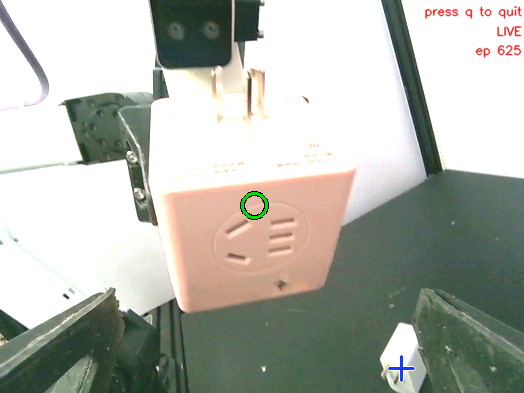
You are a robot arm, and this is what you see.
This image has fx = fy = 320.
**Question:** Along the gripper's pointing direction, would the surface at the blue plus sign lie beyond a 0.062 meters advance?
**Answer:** yes

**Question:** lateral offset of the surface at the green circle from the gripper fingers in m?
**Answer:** 0.004 meters left

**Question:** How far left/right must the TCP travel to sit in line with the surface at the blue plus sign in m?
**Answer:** 0.137 meters right

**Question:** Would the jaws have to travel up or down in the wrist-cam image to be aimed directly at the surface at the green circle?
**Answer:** up

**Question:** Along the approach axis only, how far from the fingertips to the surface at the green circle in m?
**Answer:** about 0.010 meters

